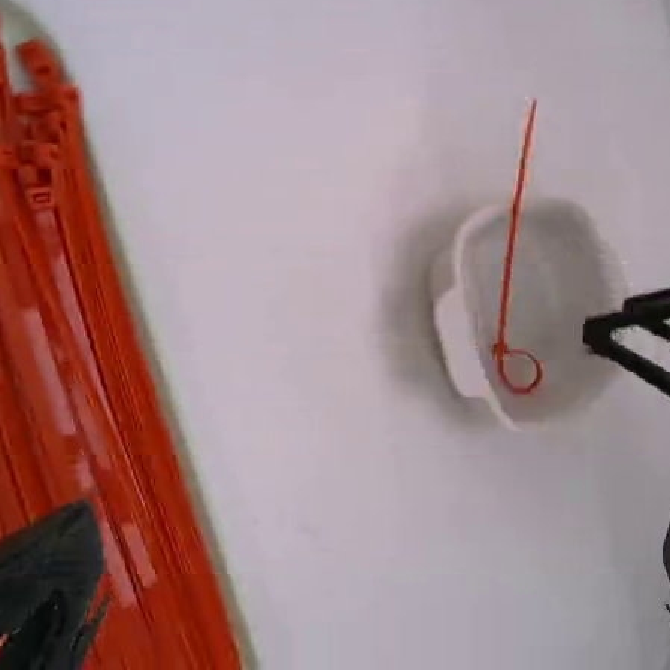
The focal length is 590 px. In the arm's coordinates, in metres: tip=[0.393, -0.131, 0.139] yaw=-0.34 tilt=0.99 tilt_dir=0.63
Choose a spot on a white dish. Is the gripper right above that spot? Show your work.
White dish: pixel (457, 346)
Spot straight below the gripper: (89, 512)
Error right in the image ≈ 0.164 m
Error up in the image ≈ 0.085 m
Image right, in the arm's axes = (cos(yaw), sin(yaw)) = (cos(-0.34), sin(-0.34)) = (0.943, -0.333)
Image up, in the arm's axes = (-sin(yaw), cos(yaw)) = (0.333, 0.943)
Move = error right · image right + error up · image up = 0.164 · (0.943, -0.333) + 0.085 · (0.333, 0.943) = (0.183, 0.026) m
Target = tip + move = (0.393, -0.131) + (0.183, 0.026) = (0.576, -0.105) m
Distance to move = √(0.183² + 0.026²) = 0.185 m
Lined up (within 0.02 m)? 0.185 ≥ 0.02, so no
